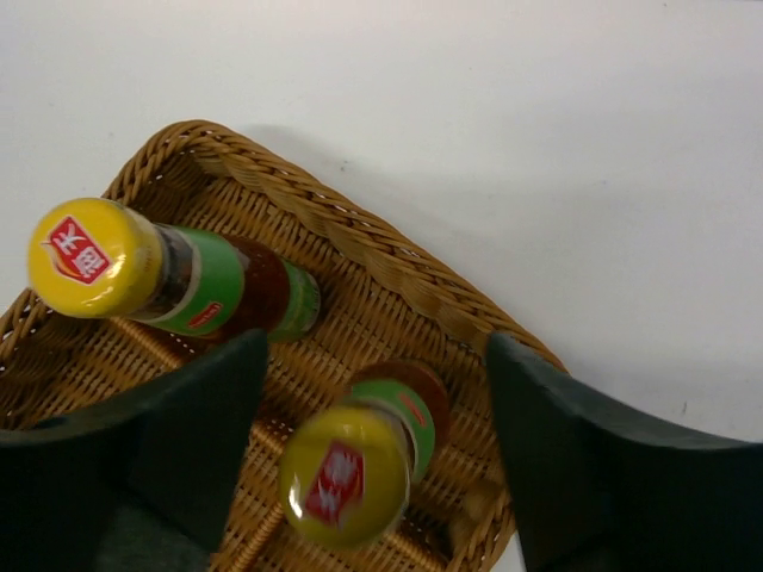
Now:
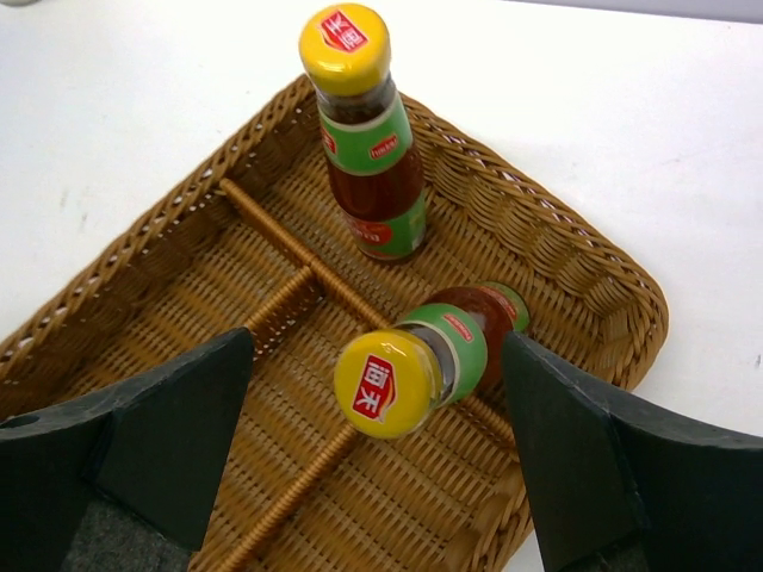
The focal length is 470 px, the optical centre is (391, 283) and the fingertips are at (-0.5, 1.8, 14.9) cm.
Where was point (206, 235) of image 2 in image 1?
[81, 326]
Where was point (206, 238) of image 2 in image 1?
[82, 329]
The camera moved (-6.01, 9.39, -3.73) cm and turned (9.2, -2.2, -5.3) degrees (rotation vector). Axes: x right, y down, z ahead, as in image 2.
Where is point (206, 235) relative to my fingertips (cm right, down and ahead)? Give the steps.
In image 1: (81, 326)
Lens distortion: small
Without the rotation = (81, 326) rotated by (-9.2, 2.2, 5.3) degrees = (94, 373)
Parallax in y = 373 − 235 = 138 px
Pixels from centre = 373 − 283 = 90 px
Depth = (focal length × move down − pixels from centre × move ahead) ÷ parallax = (470 × 9.39 − 90 × (-3.73)) ÷ 138 = (4413.3 − (-335.7)) ÷ 138 = 4749 ÷ 138 = 34.4 cm
Right of the camera = (x − centre x) × depth ÷ focal length = (206 − 391) × 34.4 ÷ 470 = -13.5 cm
Down from the camera = (y − centre y) × depth ÷ focal length = (235 − 283) × 34.4 ÷ 470 = -3.5 cm
From the fingertips = (right, down, depth) − fingertips = (-13.5, -3.5, 34.4) − (-0.5, 1.8, 14.9) = (-13.0, -5.3, 19.5) cm
Between the fingers? no
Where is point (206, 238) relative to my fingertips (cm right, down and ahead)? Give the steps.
In image 1: (82, 329)
Lens distortion: small
Without the rotation = (82, 329) rotated by (-9.2, 2.2, 5.3) degrees = (94, 377)
Parallax in y = 377 − 238 = 139 px
Pixels from centre = 377 − 283 = 94 px
Depth = (focal length × move down − pixels from centre × move ahead) ÷ parallax = (470 × 9.39 − 94 × (-3.73)) ÷ 139 = (4413.3 − (-350.62)) ÷ 139 = 4763.92 ÷ 139 = 34.3 cm
Right of the camera = (x − centre x) × depth ÷ focal length = (206 − 391) × 34.3 ÷ 470 = -13.5 cm
Down from the camera = (y − centre y) × depth ÷ focal length = (238 − 283) × 34.3 ÷ 470 = -3.3 cm
From the fingertips = (right, down, depth) − fingertips = (-13.5, -3.3, 34.3) − (-0.5, 1.8, 14.9) = (-13.0, -5.1, 19.4) cm
Between the fingers? no
